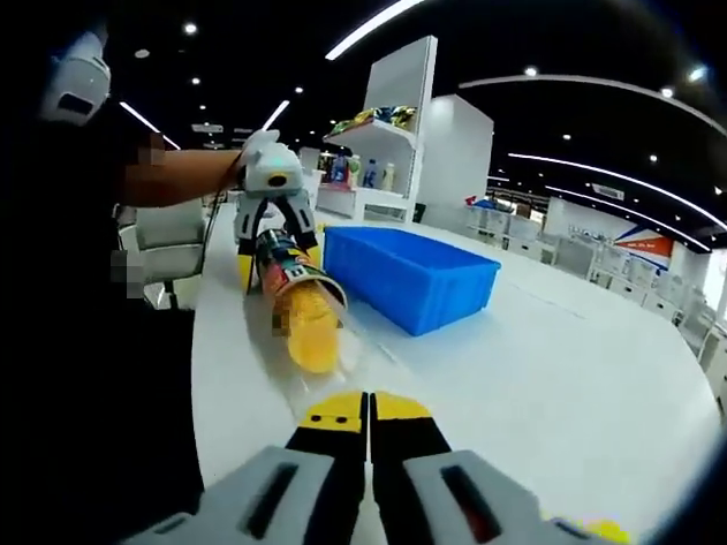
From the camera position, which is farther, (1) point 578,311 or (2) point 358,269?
(1) point 578,311

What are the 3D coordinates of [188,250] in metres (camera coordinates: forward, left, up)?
(1.192, 1.064, 0.133)

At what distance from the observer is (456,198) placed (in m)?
3.011

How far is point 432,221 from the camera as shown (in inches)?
97.87

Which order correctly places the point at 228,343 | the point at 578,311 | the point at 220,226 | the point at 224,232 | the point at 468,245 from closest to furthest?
1. the point at 228,343
2. the point at 578,311
3. the point at 224,232
4. the point at 220,226
5. the point at 468,245

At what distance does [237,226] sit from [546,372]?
16.02 inches

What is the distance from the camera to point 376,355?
0.211 m

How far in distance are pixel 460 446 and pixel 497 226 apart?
2784mm

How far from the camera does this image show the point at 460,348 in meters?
0.232

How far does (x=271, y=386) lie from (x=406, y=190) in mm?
1340

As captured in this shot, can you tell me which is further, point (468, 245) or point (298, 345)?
point (468, 245)

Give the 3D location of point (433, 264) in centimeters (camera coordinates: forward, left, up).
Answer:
(40.7, -12.1, 1.4)

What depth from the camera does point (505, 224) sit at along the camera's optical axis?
91.54 inches

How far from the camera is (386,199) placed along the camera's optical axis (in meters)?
1.260

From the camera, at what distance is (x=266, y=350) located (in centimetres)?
19.3

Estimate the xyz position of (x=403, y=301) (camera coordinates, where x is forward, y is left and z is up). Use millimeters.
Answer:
(252, -42, -30)

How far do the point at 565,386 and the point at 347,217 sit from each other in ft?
3.880

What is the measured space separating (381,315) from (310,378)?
135mm

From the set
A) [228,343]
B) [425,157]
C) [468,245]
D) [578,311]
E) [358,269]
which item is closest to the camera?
[228,343]

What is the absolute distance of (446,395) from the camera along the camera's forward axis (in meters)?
0.165

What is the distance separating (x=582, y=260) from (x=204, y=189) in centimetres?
252.7

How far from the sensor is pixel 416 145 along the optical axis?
1.237 metres

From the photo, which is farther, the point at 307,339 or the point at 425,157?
the point at 425,157
